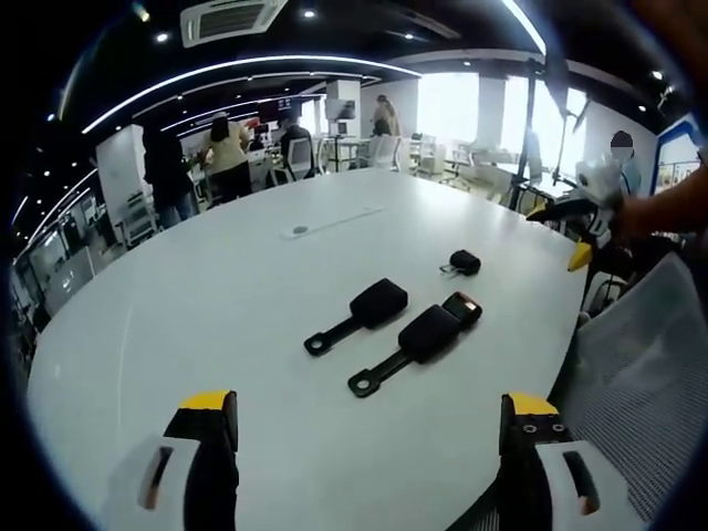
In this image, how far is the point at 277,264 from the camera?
424 millimetres

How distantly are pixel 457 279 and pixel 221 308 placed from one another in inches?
15.86

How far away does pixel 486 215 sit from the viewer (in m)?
0.642

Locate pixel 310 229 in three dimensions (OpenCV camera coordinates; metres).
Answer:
(-0.134, -0.128, 0.542)

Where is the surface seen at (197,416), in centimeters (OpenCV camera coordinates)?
(-6.8, 5.4, 6.5)

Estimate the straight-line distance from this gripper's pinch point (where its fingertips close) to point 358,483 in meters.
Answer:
0.131

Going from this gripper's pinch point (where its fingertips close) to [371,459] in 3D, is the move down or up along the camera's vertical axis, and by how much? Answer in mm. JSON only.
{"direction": "down", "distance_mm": 108}

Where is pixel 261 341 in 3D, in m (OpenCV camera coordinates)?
(-0.140, 0.078, 0.284)

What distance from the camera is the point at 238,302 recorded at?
0.340 metres

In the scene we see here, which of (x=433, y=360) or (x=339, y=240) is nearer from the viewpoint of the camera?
(x=433, y=360)

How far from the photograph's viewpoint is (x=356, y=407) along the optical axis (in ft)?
0.720

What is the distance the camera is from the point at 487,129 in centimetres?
314.8

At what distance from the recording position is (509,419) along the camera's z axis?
7.2 cm

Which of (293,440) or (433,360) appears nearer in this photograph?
(293,440)

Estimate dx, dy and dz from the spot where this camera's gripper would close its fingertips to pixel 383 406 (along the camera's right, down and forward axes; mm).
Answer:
(15, 71, 105)

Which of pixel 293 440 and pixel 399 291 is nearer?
pixel 293 440

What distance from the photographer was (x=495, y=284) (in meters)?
0.375

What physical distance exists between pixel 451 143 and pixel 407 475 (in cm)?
485.7

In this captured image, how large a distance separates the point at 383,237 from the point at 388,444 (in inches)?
16.08

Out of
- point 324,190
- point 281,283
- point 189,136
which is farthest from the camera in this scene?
point 189,136

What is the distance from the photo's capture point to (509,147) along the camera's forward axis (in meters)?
2.999

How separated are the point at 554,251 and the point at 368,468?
659mm

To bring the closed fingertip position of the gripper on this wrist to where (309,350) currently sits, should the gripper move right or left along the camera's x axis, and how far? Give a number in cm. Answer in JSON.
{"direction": "left", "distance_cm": 7.2}

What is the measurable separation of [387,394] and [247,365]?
17.4cm

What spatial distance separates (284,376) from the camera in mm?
246

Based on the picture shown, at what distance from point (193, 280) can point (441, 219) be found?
0.621 metres

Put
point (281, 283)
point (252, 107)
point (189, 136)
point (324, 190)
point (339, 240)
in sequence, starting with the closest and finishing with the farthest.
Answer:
point (281, 283)
point (339, 240)
point (324, 190)
point (189, 136)
point (252, 107)
